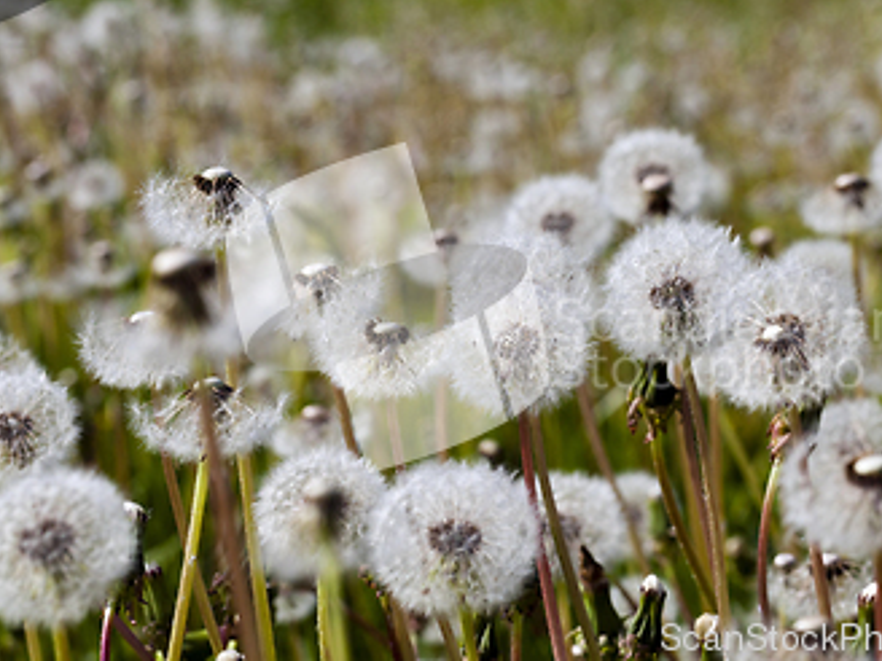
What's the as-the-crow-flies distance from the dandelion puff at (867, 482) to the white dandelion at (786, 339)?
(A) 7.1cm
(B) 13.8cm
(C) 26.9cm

(A) 7.1cm

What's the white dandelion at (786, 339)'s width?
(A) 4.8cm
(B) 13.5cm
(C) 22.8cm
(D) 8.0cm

(A) 4.8cm

